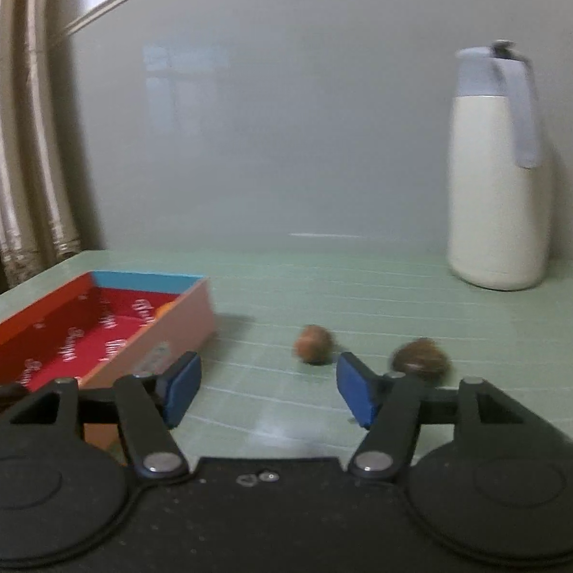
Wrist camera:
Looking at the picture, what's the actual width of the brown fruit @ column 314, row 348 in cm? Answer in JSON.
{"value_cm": 3.0}

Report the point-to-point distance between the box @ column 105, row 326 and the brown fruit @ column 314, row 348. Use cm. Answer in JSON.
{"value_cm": 24.3}

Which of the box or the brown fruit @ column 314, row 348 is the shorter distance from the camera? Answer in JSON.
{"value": "brown fruit"}

